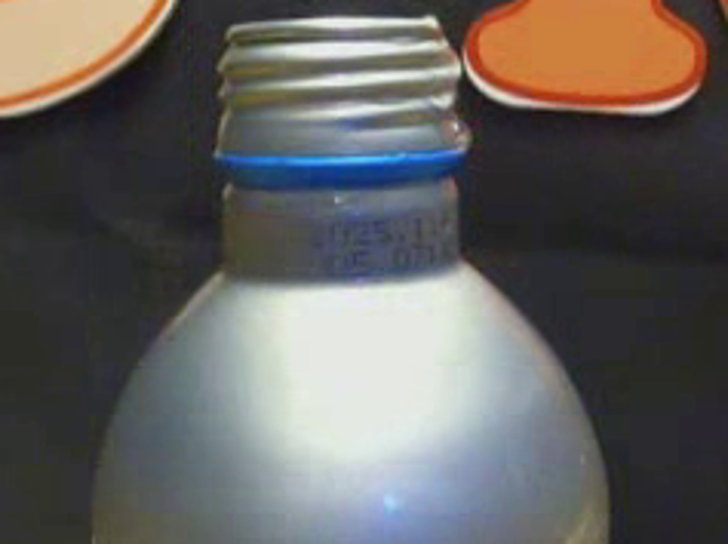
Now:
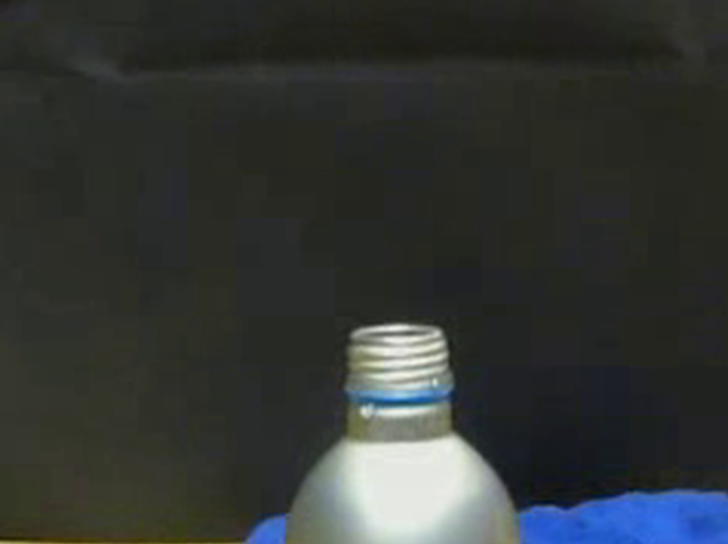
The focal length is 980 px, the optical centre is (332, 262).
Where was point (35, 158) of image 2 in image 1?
[54, 316]
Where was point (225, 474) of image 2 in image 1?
out of view
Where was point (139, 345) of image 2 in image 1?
hidden
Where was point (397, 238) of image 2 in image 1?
hidden
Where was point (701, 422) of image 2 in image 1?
out of view
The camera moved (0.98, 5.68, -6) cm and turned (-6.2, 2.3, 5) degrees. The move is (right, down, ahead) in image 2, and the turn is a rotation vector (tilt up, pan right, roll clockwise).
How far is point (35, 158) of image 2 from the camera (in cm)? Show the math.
In image 1: (54, 316)
Lens distortion: too large to triangulate
Depth: about 51.3 cm
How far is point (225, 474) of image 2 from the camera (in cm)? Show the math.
In image 1: out of view, so can't triangulate
Depth: about 54.5 cm
